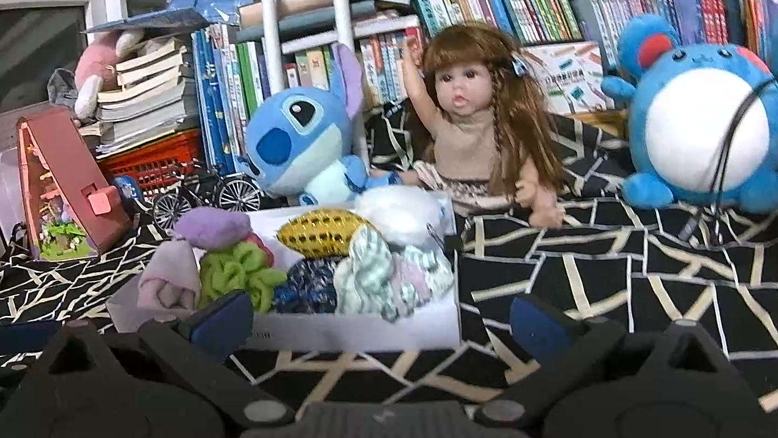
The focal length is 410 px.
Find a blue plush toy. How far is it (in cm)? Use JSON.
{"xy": [297, 137], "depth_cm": 45.5}
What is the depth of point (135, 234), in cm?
58.0
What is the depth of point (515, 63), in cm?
41.1
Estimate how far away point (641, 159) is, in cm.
39.4
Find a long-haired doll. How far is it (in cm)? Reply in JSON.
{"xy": [477, 99], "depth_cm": 42.4}
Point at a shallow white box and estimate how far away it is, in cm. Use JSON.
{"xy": [434, 327], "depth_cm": 24.7}
